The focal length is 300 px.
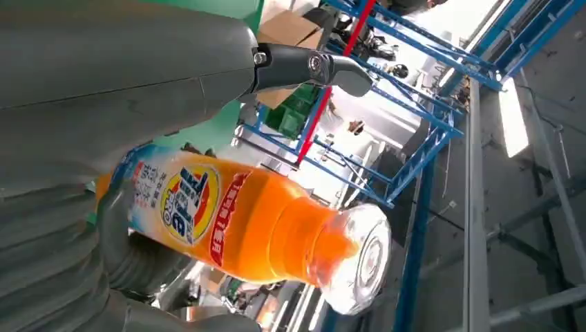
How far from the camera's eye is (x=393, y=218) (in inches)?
152.20
